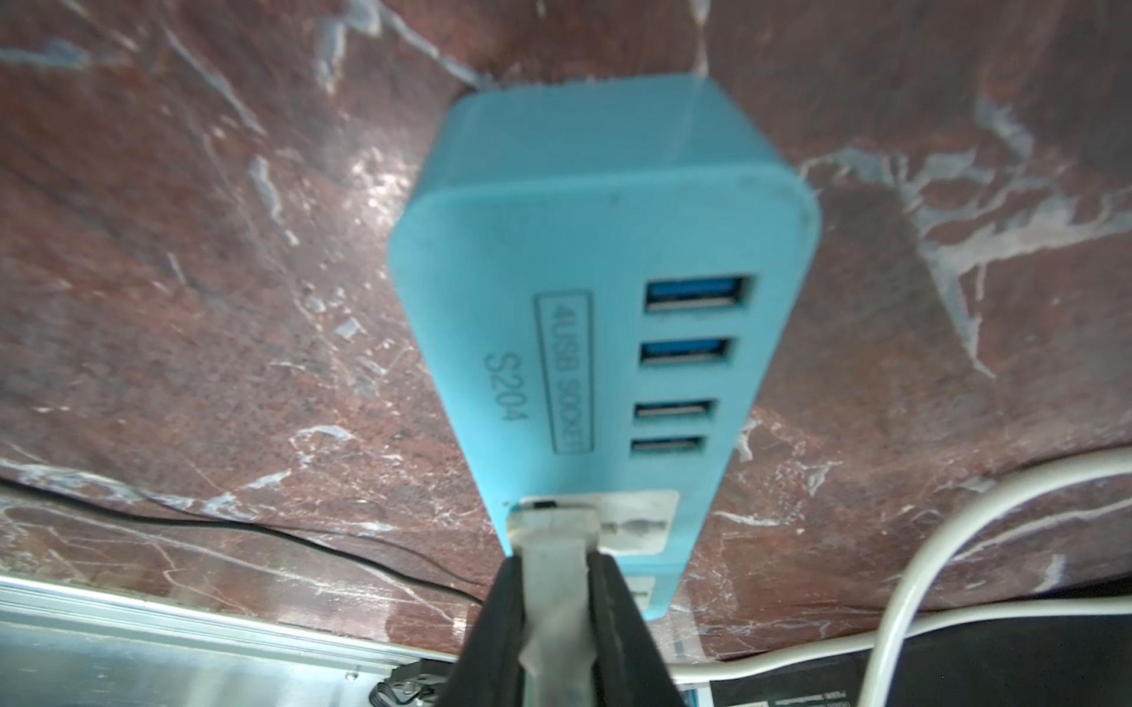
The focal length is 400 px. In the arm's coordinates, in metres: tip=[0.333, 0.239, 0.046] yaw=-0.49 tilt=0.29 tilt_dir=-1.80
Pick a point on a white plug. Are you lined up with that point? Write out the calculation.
White plug: at (556, 611)
Going straight down, the gripper lands at: (550, 436)
Offset right in the picture ≈ -0.001 m
Offset up in the picture ≈ 0.015 m (measured parallel to the ground, though from here the point appears below the landing spot)
Picture right, in the arm's axes = (cos(yaw), sin(yaw)) = (cos(-0.49), sin(-0.49)) = (0.882, -0.471)
Picture up, in the arm's axes = (-sin(yaw), cos(yaw)) = (0.471, 0.882)
Move = offset right · picture right + offset up · picture up = -0.001 · (0.882, -0.471) + 0.015 · (0.471, 0.882) = (0.006, 0.014) m
New position = tip + move = (0.333, 0.239) + (0.006, 0.014) = (0.339, 0.253) m
Distance to move = √(0.006² + 0.014²) = 0.015 m
Lined up (within 0.02 m)? 0.015 < 0.02, so yes
